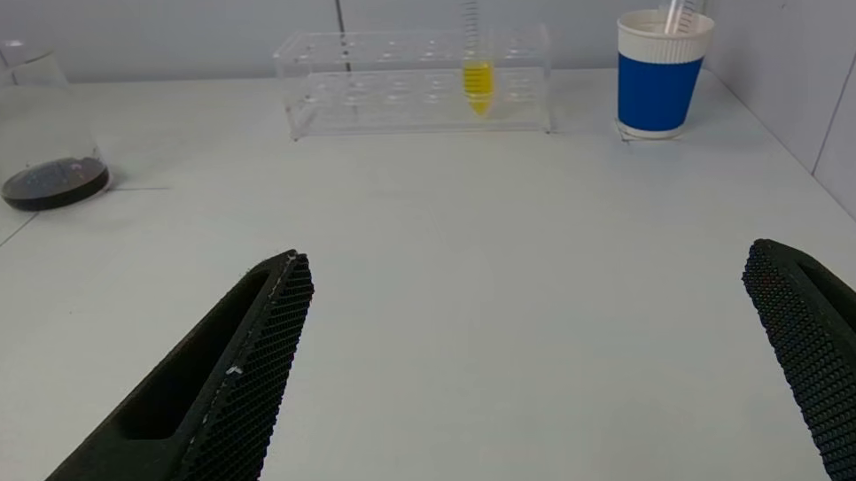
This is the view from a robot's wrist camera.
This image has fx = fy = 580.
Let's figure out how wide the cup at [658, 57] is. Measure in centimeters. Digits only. 6.2
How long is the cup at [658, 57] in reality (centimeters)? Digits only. 8.7
